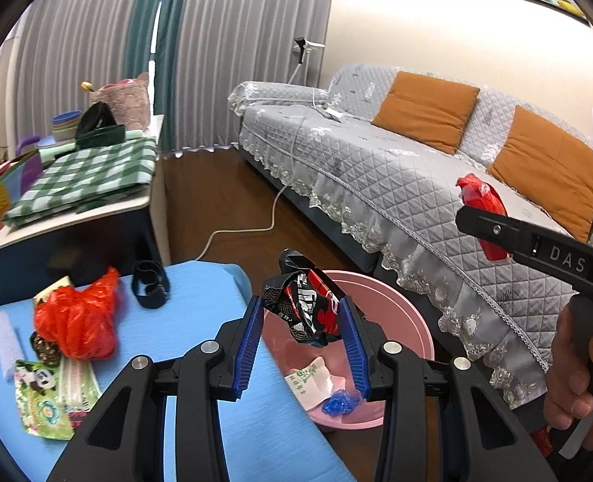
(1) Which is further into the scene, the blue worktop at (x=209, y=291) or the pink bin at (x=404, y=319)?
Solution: pink bin
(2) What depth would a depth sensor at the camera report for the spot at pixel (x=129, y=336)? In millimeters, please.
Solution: 201
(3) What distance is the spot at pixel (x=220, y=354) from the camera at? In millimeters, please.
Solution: 73
